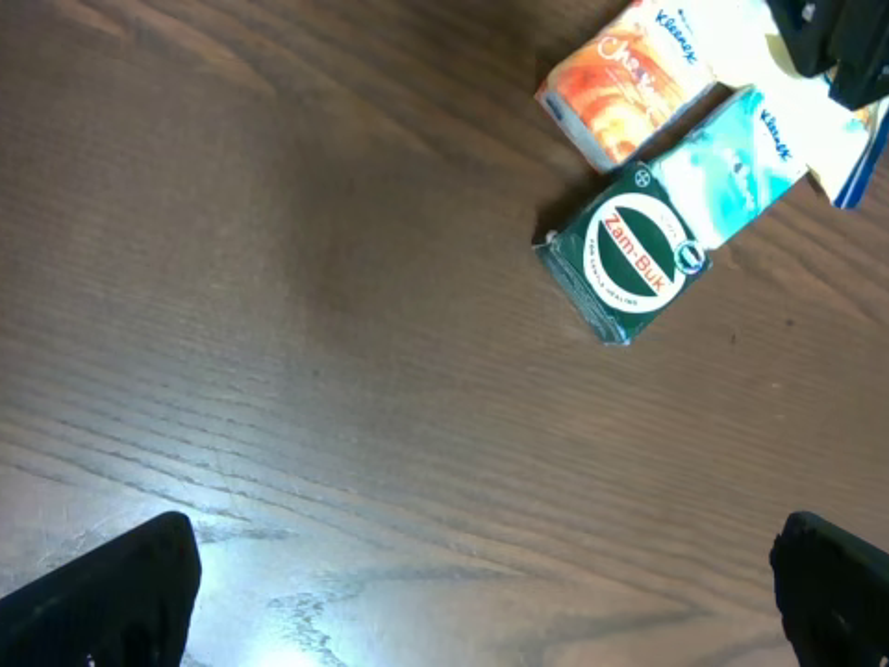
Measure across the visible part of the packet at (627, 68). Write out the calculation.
Physical span ≈ 5.2 cm
Opposite edges: (599, 35), (672, 121)
Span in pixels = sqrt((672 - 599)^2 + (121 - 35)^2) = 113 px
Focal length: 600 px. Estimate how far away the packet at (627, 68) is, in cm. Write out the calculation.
Distance from the camera = focal length * physical span / span in pixels = 600 * 5.2 / 113 = 27.6 cm
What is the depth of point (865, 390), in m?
0.350
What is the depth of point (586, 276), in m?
0.274
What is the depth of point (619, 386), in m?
0.307
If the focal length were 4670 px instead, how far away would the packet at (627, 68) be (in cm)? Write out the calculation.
Distance from the camera = focal length * physical span / span in pixels = 4670 * 5.2 / 113 = 214.9 cm
